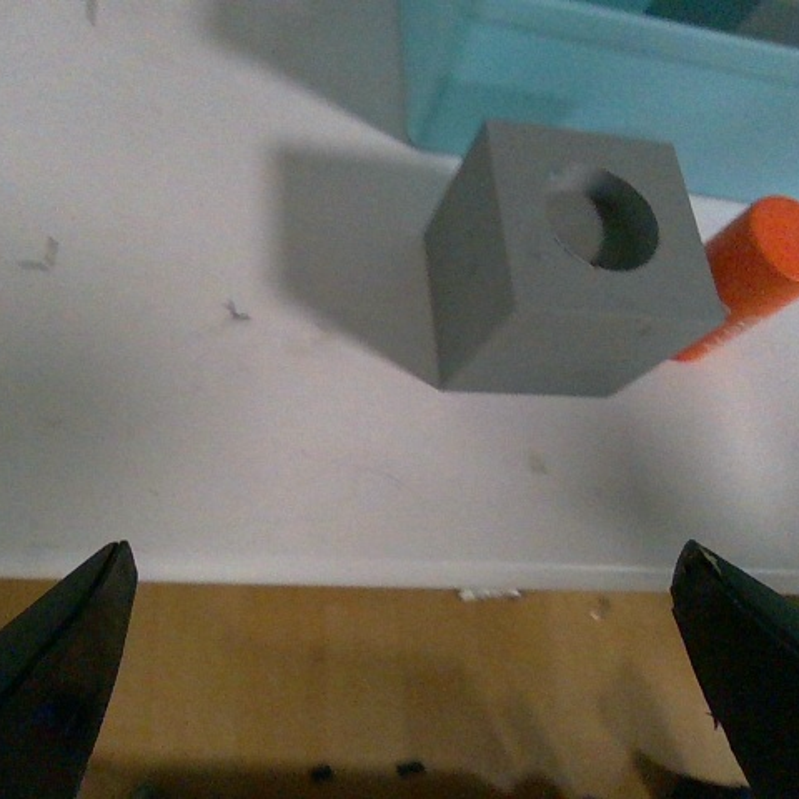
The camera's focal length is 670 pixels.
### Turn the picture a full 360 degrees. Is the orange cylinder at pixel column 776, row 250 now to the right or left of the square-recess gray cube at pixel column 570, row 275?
Right.

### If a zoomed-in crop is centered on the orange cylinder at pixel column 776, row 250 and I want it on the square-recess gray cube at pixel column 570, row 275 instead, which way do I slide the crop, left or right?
Left.

